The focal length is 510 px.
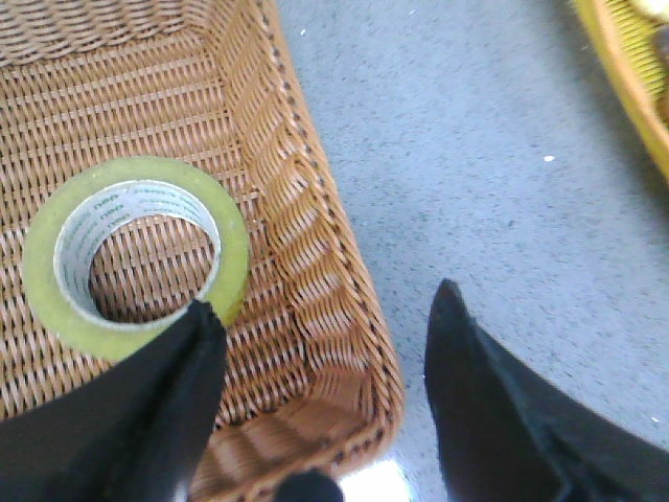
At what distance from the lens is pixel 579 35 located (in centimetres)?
43.3

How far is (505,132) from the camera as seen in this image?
39.4 cm

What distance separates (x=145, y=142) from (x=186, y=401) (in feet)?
0.925

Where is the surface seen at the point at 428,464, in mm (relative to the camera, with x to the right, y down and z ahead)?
(55, 141, 308)

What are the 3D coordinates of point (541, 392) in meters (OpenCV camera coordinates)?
(0.032, 0.025, 0.080)

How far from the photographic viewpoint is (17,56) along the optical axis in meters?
0.343

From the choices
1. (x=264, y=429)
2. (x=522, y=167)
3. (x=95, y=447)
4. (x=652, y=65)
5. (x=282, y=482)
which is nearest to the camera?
(x=95, y=447)

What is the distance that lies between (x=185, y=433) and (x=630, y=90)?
36.4 cm

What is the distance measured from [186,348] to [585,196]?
0.361 meters

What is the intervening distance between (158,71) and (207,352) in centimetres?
30.5

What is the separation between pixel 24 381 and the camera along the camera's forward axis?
286mm

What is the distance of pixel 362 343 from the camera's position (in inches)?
10.49

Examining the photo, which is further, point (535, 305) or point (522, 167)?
point (522, 167)

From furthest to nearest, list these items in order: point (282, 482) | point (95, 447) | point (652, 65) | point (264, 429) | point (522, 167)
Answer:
point (652, 65) → point (522, 167) → point (264, 429) → point (282, 482) → point (95, 447)

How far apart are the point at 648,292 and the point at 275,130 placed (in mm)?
282

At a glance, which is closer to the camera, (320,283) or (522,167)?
(320,283)

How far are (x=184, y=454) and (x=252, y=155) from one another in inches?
10.24

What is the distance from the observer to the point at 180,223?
323 millimetres

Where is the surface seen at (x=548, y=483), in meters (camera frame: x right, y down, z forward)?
(0.028, 0.034, 0.069)

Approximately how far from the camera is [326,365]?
294 mm

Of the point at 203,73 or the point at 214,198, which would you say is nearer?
the point at 214,198

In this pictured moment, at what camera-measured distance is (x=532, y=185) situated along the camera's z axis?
0.381 metres

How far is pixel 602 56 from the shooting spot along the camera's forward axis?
0.368 m
